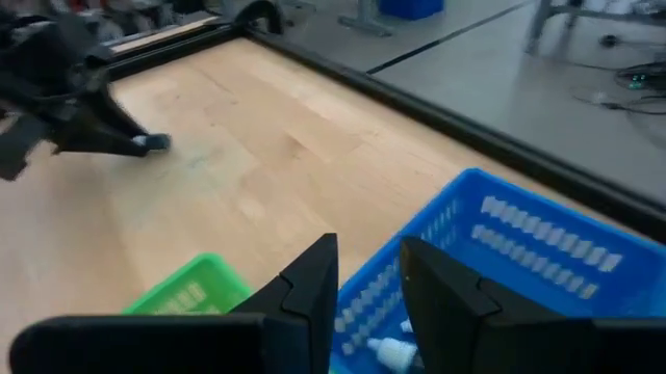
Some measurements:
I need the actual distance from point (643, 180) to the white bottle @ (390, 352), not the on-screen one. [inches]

68.0 inches

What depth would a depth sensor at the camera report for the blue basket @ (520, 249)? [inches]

8.6 inches

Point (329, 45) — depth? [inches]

110.5 inches

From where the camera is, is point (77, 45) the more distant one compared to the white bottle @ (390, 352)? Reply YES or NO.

YES

